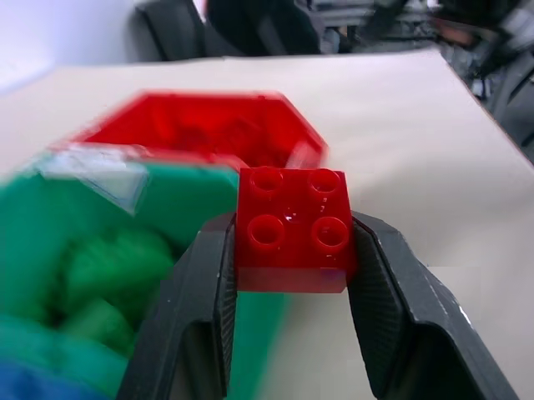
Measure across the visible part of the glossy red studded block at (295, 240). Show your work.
Real size ≈ 3.7 cm
Edges: (295, 291), (297, 168)
Size in pixels = sqrt((297 - 295)^2 + (291 - 168)^2) = 123 px
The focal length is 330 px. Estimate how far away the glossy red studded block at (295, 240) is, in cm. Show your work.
Depth = focal length * real size / size in pixels = 330 * 3.7 / 123 = 9.9 cm
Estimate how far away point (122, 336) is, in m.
0.17
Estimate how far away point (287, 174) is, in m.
0.10
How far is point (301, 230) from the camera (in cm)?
9.1
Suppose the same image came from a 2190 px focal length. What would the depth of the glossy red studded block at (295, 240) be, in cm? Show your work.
Depth = focal length * real size / size in pixels = 2190 * 3.7 / 123 = 65.9 cm
